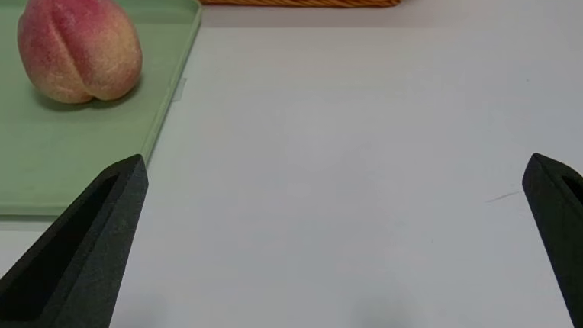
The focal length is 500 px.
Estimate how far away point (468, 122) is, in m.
0.320
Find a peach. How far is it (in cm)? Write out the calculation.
Position in the image: (78, 36)
Edge pixels: (19, 47), (136, 35)
Span in pixels = √((136 − 19)² + (47 − 35)²) = 118 px
Actual span ≈ 6.9 cm
Depth = focal length × actual span ÷ span in pixels = 500 × 6.9 ÷ 118 = 29.2 cm
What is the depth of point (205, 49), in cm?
39.3
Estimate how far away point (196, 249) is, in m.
0.242
